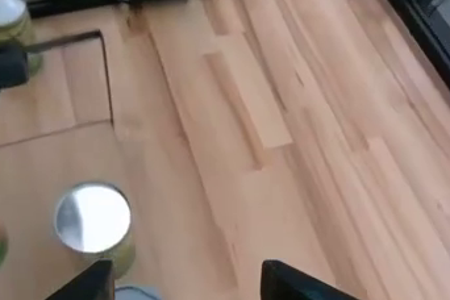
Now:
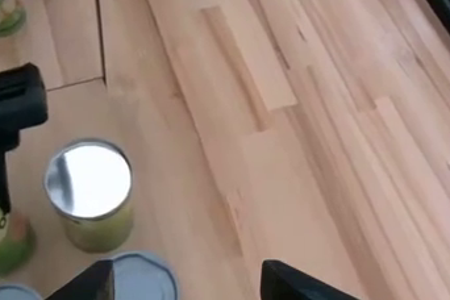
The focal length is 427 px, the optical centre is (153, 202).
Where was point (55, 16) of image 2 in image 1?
[70, 61]
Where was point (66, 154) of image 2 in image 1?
[74, 195]
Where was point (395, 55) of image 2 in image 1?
[388, 98]
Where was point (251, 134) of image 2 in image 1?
[250, 172]
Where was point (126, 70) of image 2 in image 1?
[134, 111]
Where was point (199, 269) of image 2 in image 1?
[196, 299]
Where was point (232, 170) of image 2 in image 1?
[229, 206]
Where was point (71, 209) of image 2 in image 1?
[80, 247]
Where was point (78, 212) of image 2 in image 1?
[85, 249]
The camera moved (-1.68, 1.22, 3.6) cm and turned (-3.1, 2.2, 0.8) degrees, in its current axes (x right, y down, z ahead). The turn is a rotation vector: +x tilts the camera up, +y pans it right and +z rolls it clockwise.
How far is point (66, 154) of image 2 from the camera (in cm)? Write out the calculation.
In image 1: (74, 195)
Lens distortion: small
Corrected for the turn = (74, 195) rotated by (3.1, -2.2, -0.8) degrees = (56, 173)
Parallax in y = 173 - 154 = 19 px
Pixels from centre = 173 - 202 = -29 px
Depth = (focal length · move down - pixels from centre · move ahead) / parallax = (427 · 1.22 - (-29) · 3.6) / 19 = (520.94 - (-104.4)) / 19 = 625.34 / 19 = 32.9 cm
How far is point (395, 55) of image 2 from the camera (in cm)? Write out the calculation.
In image 1: (388, 98)
Lens distortion: small
Corrected for the turn = (388, 98) rotated by (3.1, -2.2, -0.8) degrees = (369, 72)
Parallax in x = 369 - 395 = -26 px
Pixels from centre = 369 - 153 = 216 px
Depth = (focal length · move right - pixels from centre · move ahead) / parallax = (427 · (-1.68) - 216 · 3.6) / (-26) = (-717.36 - 777.6) / (-26) = -1494.96 / (-26) = 57.5 cm
